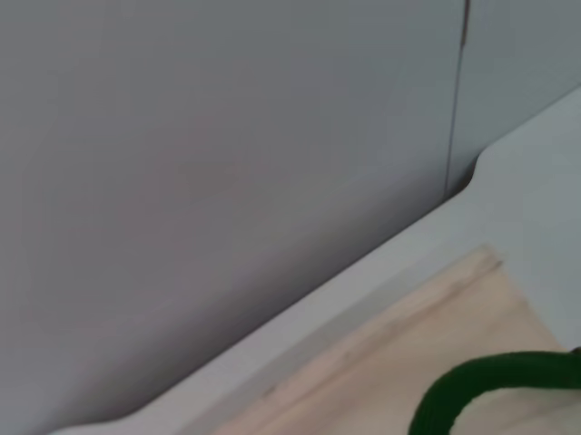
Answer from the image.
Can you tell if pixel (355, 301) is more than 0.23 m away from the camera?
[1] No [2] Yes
2
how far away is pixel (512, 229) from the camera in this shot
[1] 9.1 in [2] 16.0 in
2
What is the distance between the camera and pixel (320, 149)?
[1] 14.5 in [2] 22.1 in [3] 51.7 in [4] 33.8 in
1
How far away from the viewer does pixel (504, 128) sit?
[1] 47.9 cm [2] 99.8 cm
1
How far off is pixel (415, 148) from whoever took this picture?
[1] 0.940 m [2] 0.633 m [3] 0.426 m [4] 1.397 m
3
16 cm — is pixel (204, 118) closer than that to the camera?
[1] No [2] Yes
1
